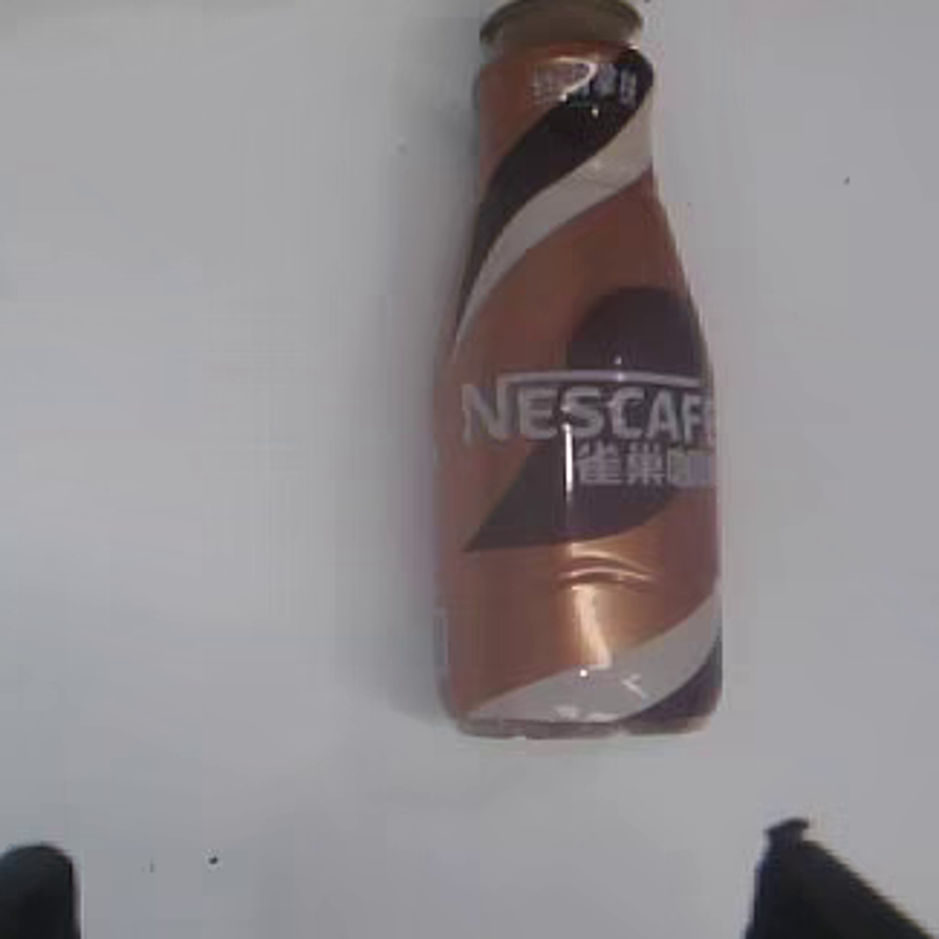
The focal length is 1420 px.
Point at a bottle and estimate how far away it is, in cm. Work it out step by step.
Position in the image: (576, 394)
Opposite edges: (455, 333), (698, 327)
Size in the image = √((698 − 455)² + (333 − 327)²) = 243 px
Physical size ≈ 4.7 cm
Depth = focal length × physical size / size in the image = 1420 × 4.7 / 243 = 27.5 cm
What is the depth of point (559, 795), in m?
0.320
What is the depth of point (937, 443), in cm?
34.1
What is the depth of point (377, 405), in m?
0.314
